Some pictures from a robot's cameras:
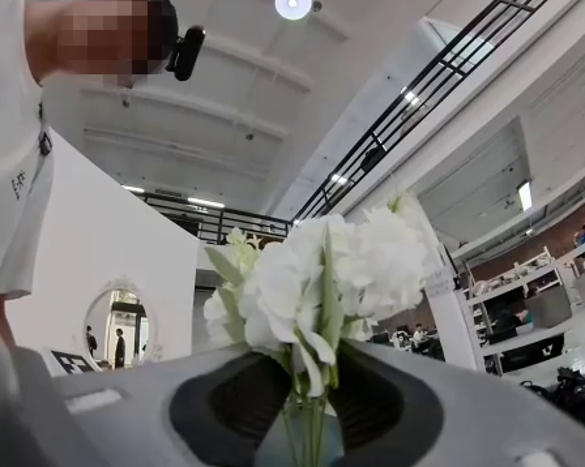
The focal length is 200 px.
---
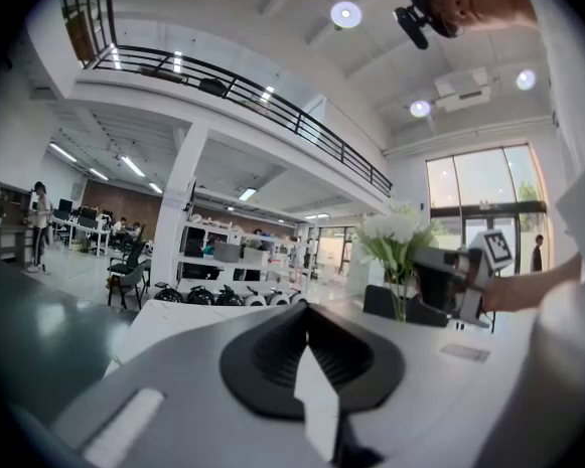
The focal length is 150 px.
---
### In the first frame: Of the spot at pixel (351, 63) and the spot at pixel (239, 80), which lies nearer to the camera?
spot at pixel (351, 63)

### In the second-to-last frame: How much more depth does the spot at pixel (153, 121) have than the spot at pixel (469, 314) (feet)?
10.4

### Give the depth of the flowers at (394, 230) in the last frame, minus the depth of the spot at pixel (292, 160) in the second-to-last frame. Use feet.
-15.7

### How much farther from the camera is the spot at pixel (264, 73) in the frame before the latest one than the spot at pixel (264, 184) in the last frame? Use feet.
1.7

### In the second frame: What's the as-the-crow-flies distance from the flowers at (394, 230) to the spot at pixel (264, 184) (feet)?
11.5

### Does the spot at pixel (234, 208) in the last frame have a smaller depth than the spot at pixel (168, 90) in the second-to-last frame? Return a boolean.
true

